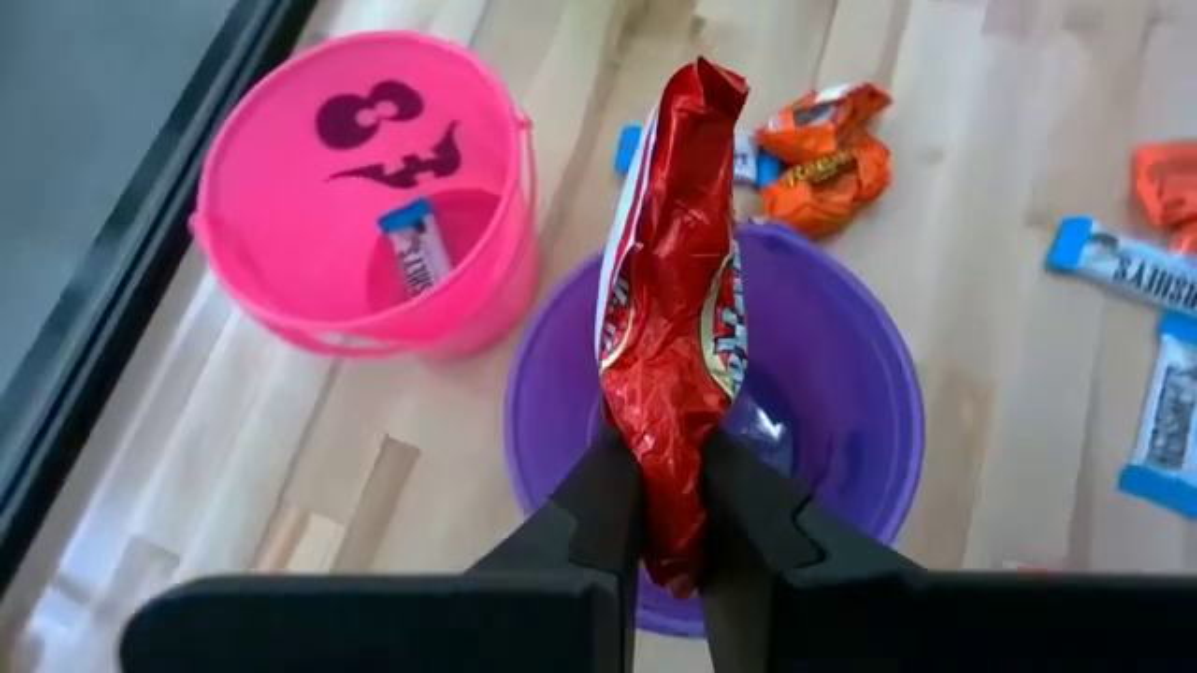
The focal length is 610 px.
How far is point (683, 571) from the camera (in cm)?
8.9
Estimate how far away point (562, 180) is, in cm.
37.6
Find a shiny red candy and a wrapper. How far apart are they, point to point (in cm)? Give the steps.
Shiny red candy: at (668, 281), depth ≈ 9.5 cm
Wrapper: at (668, 490), depth ≈ 8.8 cm
Gap across the image ≈ 3.1 cm
Depth gap = 9.5 − 8.8 = 0.7 cm
Straight-line distance = √(gap across the image² + depth gap²) = √(3.1² + 0.7²) = 3.2 cm
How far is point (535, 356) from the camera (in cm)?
23.2
